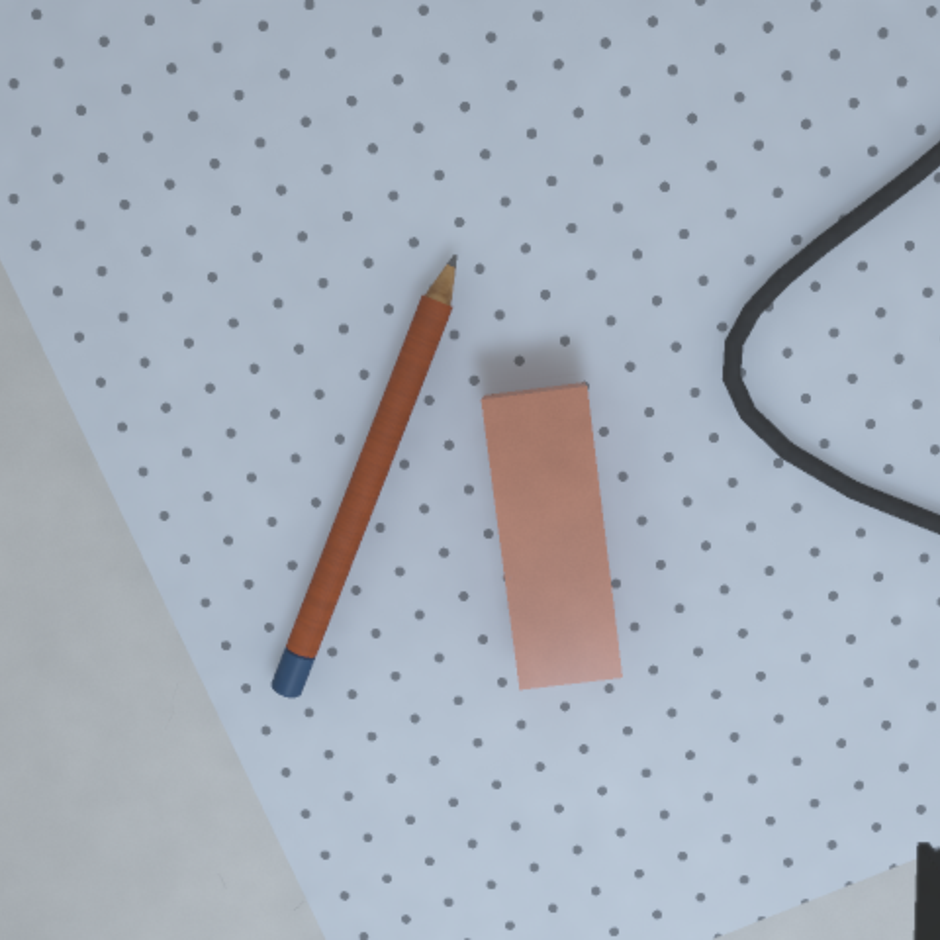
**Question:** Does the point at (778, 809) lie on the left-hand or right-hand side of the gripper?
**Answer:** Right, that's it.

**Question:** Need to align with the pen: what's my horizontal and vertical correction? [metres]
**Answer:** Go 0.036 m left and 0.003 m up.

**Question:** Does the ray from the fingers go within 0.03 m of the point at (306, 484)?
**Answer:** No.

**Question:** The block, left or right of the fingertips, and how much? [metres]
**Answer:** Roughly 0.021 m right for the block.

